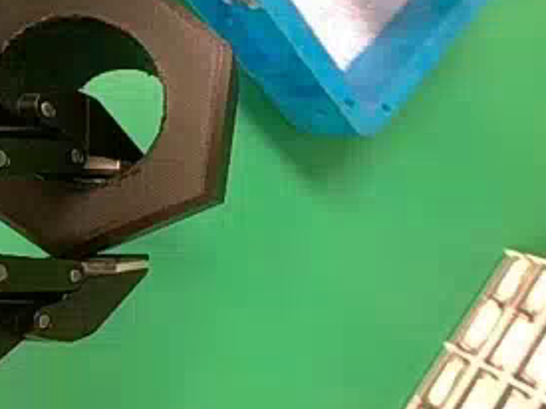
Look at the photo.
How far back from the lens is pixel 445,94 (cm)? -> 48.4
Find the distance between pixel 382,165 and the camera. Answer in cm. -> 46.2
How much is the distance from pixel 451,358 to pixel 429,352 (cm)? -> 2.8
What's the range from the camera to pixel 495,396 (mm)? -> 459
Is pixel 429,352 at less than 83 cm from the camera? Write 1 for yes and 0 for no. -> 1
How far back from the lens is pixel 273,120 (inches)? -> 15.9
